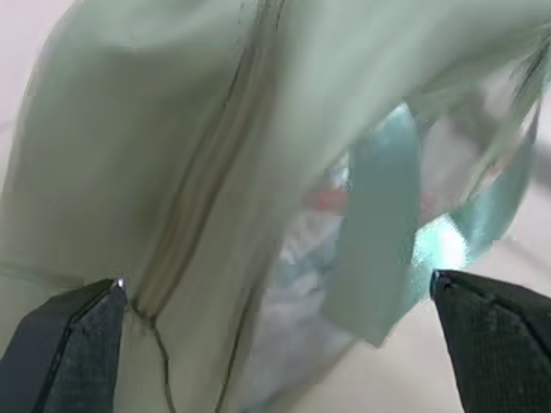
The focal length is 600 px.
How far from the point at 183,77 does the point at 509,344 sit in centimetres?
7.9

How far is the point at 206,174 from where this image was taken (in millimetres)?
121

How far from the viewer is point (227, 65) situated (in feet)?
0.391

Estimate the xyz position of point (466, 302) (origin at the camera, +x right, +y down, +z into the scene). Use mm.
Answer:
(30, 15, 93)

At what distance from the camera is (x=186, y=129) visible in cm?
12.3

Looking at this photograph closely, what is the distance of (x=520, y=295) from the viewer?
8.4cm

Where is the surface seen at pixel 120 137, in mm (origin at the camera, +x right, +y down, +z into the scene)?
(-33, -15, 125)

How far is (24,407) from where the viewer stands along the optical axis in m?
0.060

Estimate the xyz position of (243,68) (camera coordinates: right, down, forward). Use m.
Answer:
(-0.006, -0.027, 0.119)

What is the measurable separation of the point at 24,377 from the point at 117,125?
7.1 cm

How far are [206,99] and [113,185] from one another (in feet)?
0.090

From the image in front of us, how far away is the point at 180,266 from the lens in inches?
4.90

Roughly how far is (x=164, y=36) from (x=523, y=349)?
0.089 m

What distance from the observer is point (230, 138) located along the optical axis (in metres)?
0.118

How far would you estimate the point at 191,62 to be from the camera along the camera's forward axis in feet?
0.395

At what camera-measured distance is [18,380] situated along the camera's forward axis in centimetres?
6.4

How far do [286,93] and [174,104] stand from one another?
24 mm

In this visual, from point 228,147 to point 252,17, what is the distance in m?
0.026
